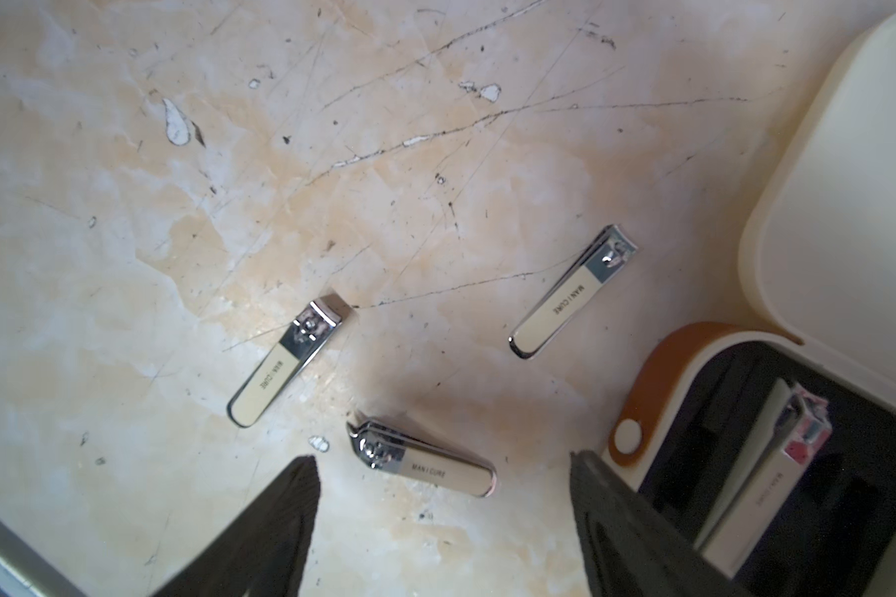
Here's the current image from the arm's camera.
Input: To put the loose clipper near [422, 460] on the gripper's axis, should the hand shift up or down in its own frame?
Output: down
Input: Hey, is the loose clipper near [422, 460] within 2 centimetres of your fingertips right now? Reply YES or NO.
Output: NO
